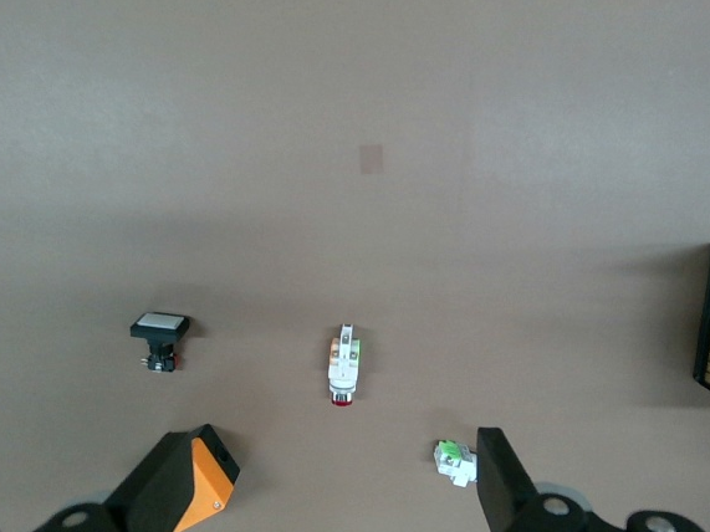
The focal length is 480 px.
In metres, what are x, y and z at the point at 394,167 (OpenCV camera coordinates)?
(0.041, -0.101, 0.490)

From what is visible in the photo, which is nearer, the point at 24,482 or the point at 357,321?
the point at 357,321

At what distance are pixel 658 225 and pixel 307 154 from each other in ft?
1.226

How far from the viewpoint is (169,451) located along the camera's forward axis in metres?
0.137

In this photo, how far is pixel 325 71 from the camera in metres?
0.474

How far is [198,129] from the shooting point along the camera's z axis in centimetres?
48.8

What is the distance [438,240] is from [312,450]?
0.913ft

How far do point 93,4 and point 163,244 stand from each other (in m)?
0.242

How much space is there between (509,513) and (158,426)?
525 millimetres

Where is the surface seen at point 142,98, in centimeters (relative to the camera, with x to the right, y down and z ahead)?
(-21.3, -16.8, 48.4)

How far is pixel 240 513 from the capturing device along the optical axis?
0.573 m

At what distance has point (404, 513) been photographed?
567 mm

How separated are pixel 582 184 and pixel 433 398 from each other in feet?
0.916

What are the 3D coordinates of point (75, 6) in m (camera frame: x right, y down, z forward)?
(-0.272, -0.252, 0.469)

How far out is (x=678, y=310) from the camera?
0.511m

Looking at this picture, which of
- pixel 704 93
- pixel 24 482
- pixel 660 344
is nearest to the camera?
pixel 704 93

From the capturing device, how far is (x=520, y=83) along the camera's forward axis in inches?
18.53

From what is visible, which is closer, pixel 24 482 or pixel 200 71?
pixel 200 71

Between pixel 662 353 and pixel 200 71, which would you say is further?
pixel 662 353

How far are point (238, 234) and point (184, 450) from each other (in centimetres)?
37.8

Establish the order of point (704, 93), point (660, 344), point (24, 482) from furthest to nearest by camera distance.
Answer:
point (24, 482) > point (660, 344) > point (704, 93)

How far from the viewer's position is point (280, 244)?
50.9 centimetres

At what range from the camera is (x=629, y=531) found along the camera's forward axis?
99mm
